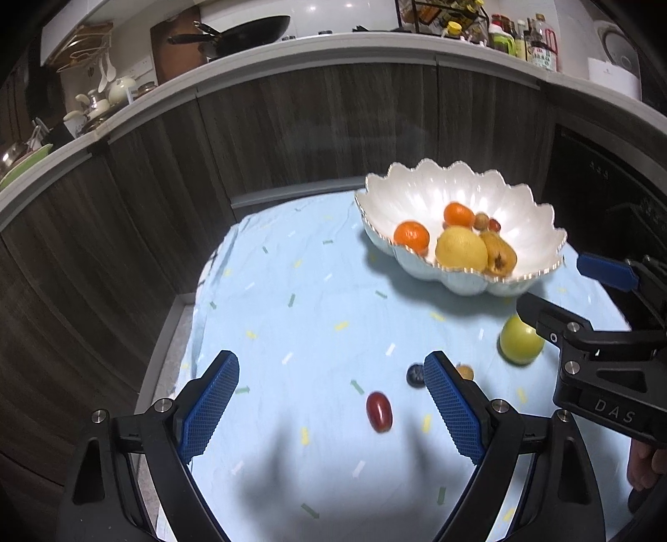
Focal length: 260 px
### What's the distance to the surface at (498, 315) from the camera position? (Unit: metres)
About 0.234 m

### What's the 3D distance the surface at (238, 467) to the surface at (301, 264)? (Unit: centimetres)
About 24.4 cm

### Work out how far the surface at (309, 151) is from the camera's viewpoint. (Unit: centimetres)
About 58.4 cm

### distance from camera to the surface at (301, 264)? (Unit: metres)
About 0.327 m

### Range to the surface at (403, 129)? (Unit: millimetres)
About 542 mm

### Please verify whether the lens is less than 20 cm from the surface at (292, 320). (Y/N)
N

